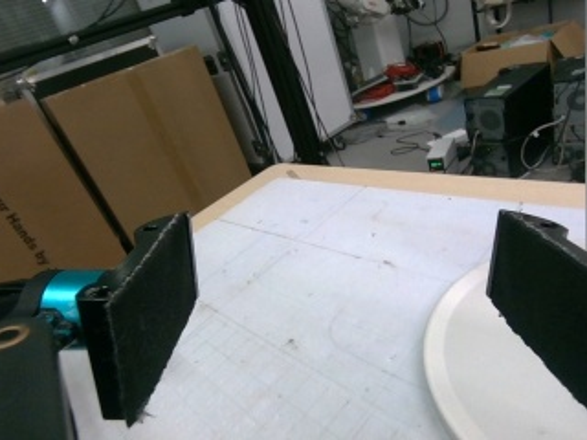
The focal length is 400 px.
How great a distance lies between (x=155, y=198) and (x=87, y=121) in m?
0.451

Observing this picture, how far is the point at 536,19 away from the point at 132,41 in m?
2.519

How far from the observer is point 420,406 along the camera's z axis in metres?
0.248

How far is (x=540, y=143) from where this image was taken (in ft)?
5.127

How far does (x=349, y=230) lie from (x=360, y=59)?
291.2cm

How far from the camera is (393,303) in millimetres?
332

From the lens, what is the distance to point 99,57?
1.919 metres

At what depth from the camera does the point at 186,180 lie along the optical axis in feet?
6.741

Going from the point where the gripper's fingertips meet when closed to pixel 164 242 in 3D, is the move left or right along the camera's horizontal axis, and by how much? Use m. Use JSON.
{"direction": "left", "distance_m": 0.039}

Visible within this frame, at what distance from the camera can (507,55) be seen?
2180 millimetres

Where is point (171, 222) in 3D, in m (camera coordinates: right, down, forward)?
(-0.028, 0.001, 0.093)

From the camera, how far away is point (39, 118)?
167.2cm

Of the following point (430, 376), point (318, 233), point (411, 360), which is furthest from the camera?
point (318, 233)

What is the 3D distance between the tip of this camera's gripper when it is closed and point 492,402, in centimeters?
17.8

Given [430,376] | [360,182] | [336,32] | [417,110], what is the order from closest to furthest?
1. [430,376]
2. [360,182]
3. [417,110]
4. [336,32]

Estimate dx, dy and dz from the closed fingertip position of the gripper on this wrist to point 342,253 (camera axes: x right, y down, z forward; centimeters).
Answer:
(4.0, 2.9, 30.9)

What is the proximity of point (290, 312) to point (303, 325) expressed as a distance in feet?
0.079

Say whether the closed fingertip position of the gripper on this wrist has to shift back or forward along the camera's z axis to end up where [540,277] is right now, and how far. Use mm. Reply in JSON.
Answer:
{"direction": "back", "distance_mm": 32}

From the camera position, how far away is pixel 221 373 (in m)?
0.333

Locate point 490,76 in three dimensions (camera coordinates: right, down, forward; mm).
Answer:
(1156, -845, 2304)

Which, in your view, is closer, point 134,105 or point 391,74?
point 134,105

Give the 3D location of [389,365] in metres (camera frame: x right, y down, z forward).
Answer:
(0.068, 0.103, 0.281)

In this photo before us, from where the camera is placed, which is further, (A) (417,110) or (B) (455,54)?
(B) (455,54)

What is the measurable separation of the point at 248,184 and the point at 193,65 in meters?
1.487

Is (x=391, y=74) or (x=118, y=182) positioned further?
(x=391, y=74)

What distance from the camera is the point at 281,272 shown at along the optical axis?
432 mm

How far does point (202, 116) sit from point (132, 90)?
35.6cm
